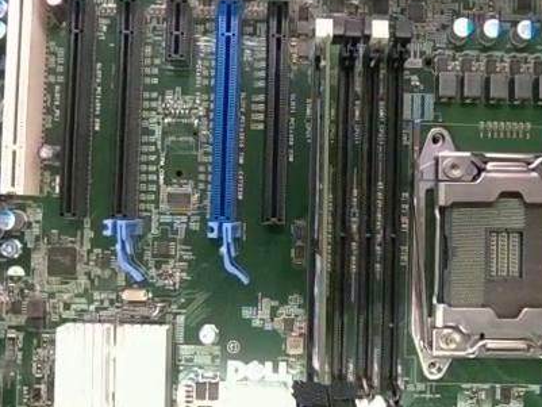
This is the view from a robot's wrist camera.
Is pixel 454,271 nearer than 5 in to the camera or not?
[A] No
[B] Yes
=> A
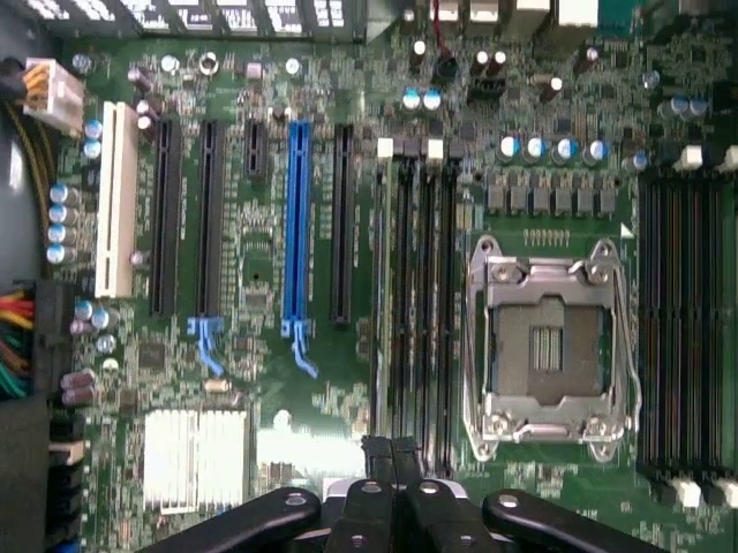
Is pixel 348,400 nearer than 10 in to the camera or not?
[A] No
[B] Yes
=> B
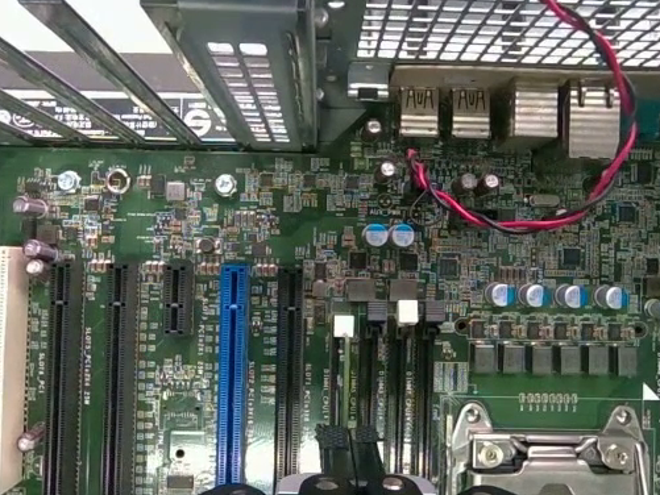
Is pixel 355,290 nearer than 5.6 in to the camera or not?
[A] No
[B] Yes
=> A
